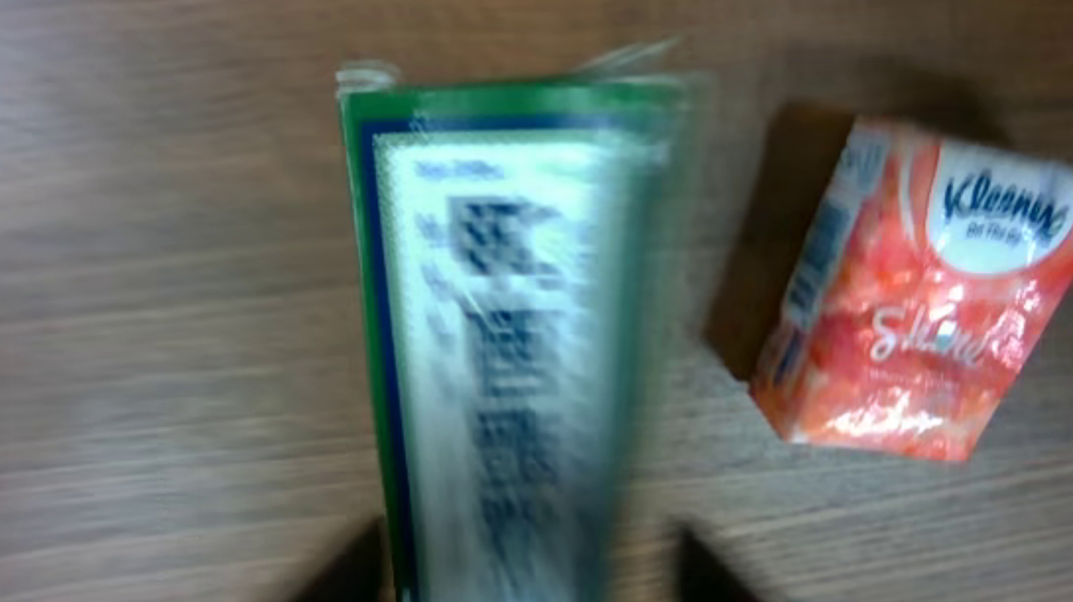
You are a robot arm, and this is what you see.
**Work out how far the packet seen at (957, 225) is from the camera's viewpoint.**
12.8 cm

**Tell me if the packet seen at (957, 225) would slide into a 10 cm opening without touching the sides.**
yes

